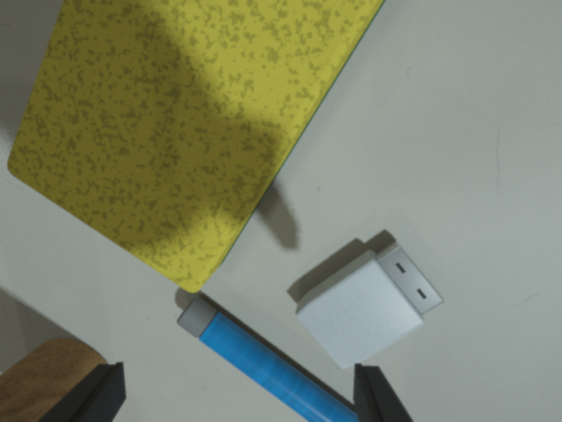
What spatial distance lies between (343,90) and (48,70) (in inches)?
3.37

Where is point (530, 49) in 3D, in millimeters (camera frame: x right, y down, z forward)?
(69, -45, 104)

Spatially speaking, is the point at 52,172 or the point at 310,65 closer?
the point at 310,65

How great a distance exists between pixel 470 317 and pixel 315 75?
0.312 feet

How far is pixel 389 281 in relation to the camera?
0.385 feet

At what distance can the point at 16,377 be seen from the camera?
0.137 m

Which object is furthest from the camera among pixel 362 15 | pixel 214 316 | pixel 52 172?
pixel 214 316

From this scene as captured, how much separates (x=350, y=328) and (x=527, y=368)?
0.063 meters

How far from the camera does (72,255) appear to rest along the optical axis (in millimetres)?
149

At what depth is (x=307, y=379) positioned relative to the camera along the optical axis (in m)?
0.138

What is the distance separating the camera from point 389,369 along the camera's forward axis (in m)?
0.136

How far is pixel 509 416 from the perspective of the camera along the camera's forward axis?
133 millimetres

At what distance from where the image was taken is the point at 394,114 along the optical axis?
11.5 centimetres

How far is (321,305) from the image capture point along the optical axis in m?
0.124

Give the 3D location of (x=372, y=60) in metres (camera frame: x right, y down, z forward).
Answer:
(0.027, -0.045, 0.112)

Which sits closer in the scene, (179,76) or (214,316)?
(179,76)

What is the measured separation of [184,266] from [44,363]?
0.082 metres

